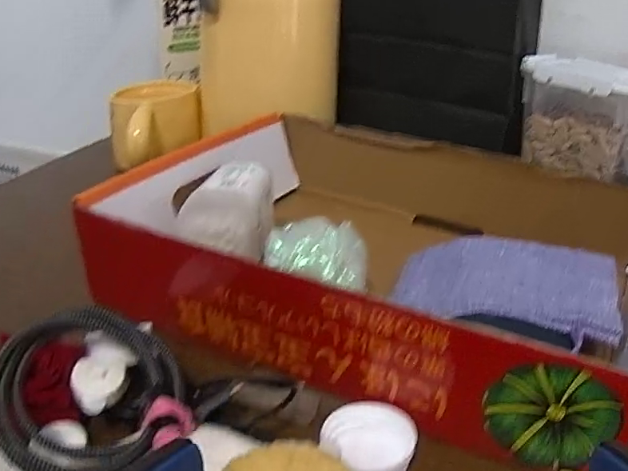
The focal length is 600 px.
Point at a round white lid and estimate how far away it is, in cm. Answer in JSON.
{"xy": [370, 436], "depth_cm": 24.9}
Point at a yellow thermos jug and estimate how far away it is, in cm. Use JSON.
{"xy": [270, 8], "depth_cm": 47.3}
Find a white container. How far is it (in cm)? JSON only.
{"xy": [226, 208], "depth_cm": 33.8}
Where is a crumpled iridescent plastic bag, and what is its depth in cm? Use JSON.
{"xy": [318, 252], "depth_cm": 32.2}
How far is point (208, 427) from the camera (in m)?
0.250
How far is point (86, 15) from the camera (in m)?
0.850
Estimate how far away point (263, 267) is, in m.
0.259
